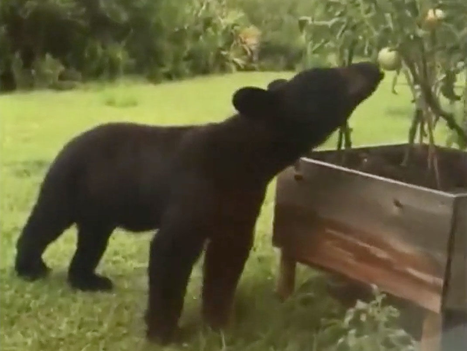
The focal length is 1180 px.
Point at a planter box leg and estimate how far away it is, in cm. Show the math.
Position in the image: (286, 276)
Endpoints: (285, 299), (287, 254)
Span in the image = sqrt((287 - 285)^2 + (299 - 254)^2) = 45 px
Real span: about 16.5 cm
Depth = focal length * real span / span in the image = 1180 * 16.5 / 45 = 432.7 cm
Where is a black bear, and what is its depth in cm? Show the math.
Position in the image: (186, 189)
Endpoints: (23, 276), (382, 77)
Span in the image = sqrt((382 - 23)^2 + (276 - 77)^2) = 410 px
Real span: about 139.0 cm
Depth = focal length * real span / span in the image = 1180 * 139.0 / 410 = 400.0 cm
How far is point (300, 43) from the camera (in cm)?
425.7
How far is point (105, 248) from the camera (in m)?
4.059
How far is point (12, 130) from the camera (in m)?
3.959
